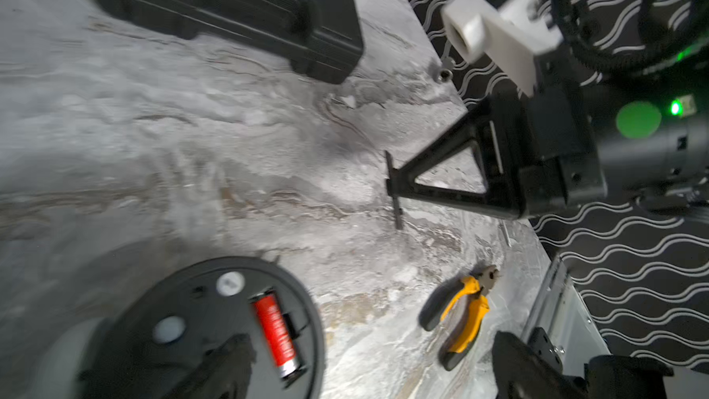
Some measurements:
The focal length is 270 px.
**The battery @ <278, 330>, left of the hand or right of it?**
Left

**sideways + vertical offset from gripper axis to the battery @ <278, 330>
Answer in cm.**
6.1 cm left, then 5.8 cm down

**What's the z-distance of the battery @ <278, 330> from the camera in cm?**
16.9 cm

